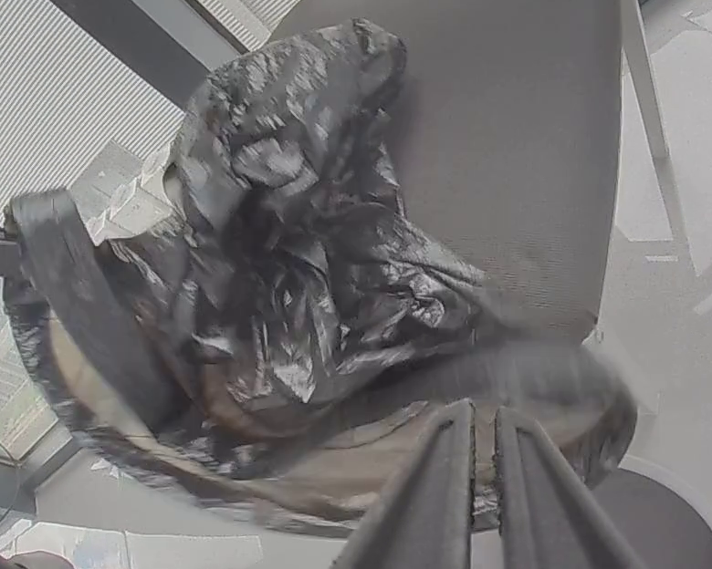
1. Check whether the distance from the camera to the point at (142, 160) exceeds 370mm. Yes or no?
Yes.
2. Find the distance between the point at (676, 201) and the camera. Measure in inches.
21.9in.
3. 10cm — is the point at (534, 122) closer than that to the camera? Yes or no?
No.
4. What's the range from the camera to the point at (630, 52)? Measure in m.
0.414m.
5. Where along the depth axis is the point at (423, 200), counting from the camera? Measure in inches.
9.8in.
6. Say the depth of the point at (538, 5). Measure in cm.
25.8cm.
